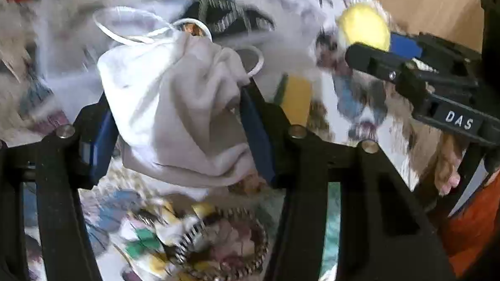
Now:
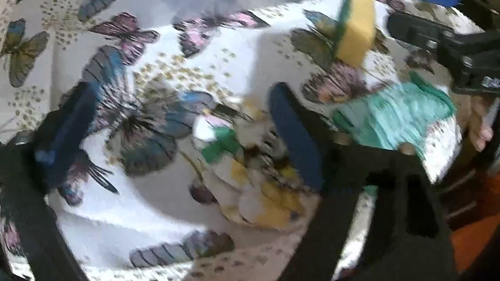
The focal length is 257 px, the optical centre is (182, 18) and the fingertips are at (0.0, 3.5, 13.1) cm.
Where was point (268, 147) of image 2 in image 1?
[183, 248]
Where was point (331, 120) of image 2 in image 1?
[253, 214]
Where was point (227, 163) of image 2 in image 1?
[148, 259]
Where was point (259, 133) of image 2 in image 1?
[176, 234]
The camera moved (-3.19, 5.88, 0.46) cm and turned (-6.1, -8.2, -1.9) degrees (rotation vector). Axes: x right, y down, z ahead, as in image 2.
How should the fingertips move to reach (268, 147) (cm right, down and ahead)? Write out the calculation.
Match in image 1: (183, 248)
Lens distortion: too large to triangulate
Depth by eye ≈ 11.9 cm
Right of the camera ≈ 4.6 cm
Down from the camera ≈ 6.9 cm
From the fingertips = (right, down, depth) − fingertips = (4.6, 6.9, 11.9) − (0.0, 3.5, 13.1) = (4.6, 3.4, -1.2) cm
Between the fingers? no
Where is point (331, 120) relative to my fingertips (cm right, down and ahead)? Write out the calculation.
Match in image 1: (253, 214)
Lens distortion: too large to triangulate
Depth by eye ≈ 14.0 cm
Right of the camera ≈ 9.9 cm
Down from the camera ≈ 6.8 cm
From the fingertips = (right, down, depth) − fingertips = (9.9, 6.8, 14.0) − (0.0, 3.5, 13.1) = (9.9, 3.3, 0.9) cm
Between the fingers? no
